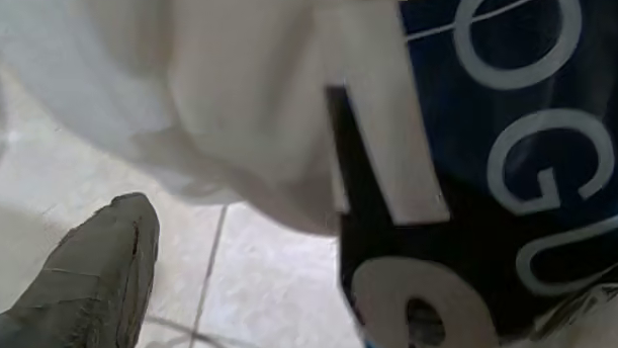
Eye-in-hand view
[request] please estimate depth for the point at (20,180)
[centimetres] Leave out the unit.
[reply] 54.1
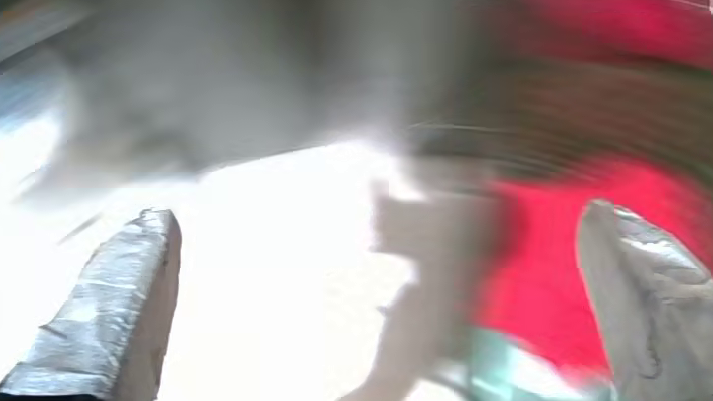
[request] please estimate depth for the point at (119,185)
[centimetres] Leave out the unit.
[reply] 80.9
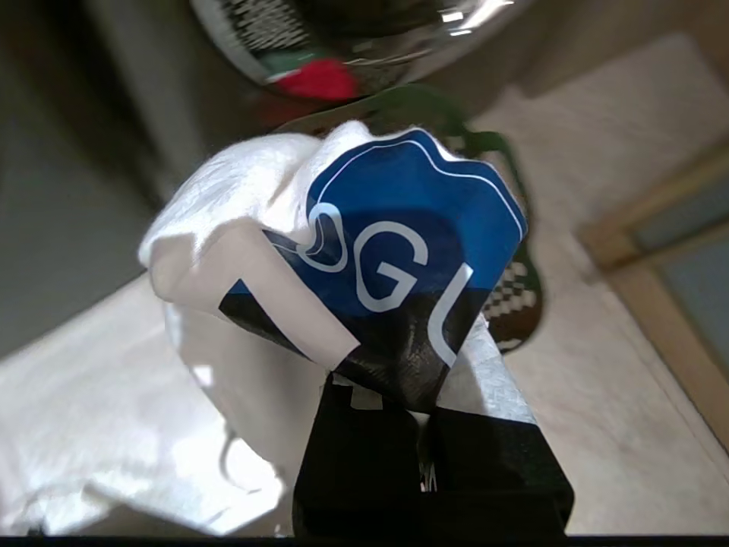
[request] please estimate depth for the point at (580,474)
[centimetres] Leave out the unit.
[reply] 83.9
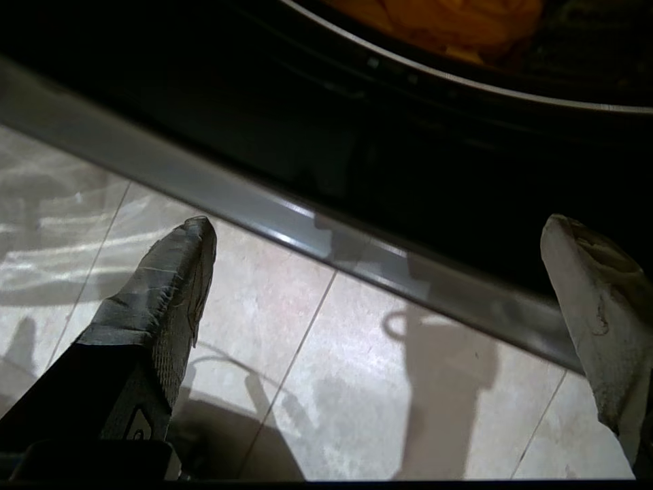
[request] please estimate depth for the point at (534,430)
[centimetres] Leave out the unit.
[reply] 60.9
